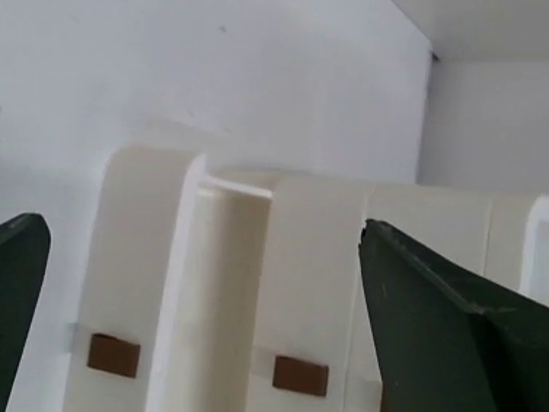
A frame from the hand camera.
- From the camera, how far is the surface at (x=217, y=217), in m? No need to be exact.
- approximately 0.48 meters
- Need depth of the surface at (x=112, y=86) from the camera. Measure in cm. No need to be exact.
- approximately 38 centimeters
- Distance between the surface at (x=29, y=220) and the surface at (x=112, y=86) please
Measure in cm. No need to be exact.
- approximately 26 centimeters
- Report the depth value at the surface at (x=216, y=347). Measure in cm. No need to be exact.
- approximately 47 centimeters
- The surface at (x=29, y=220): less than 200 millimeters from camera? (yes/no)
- yes
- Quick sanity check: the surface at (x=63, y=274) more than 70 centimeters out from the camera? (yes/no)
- no
